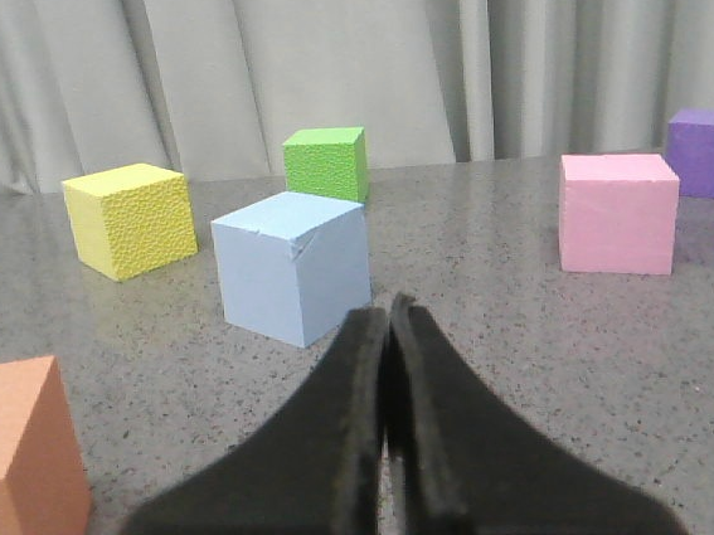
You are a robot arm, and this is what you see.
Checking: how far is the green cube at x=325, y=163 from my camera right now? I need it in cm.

50.7 centimeters

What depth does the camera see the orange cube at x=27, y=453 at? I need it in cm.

17.1 centimeters

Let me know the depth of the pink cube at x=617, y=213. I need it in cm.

36.6 centimeters

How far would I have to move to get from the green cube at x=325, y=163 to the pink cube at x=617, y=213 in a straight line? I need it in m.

0.237 meters

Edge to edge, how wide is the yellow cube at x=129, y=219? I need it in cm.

8.6 centimeters

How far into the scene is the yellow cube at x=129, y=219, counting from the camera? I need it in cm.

40.9 centimeters

